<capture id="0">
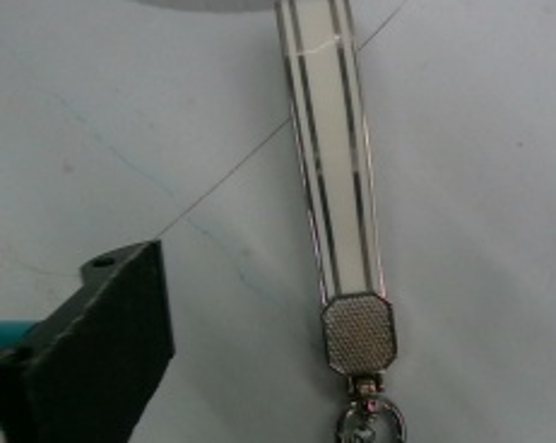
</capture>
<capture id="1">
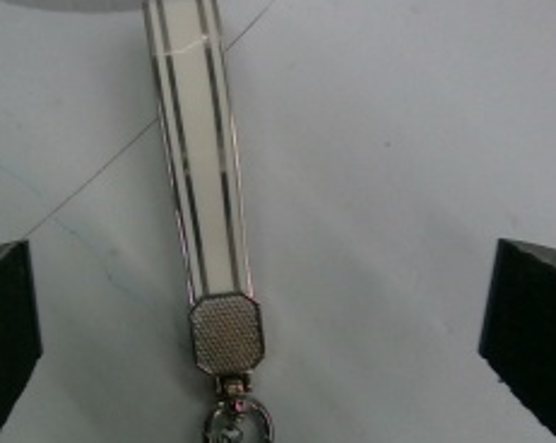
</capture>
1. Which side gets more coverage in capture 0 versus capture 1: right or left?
left
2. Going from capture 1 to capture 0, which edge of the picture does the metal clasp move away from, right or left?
left
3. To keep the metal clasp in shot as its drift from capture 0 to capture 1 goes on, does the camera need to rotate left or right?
left
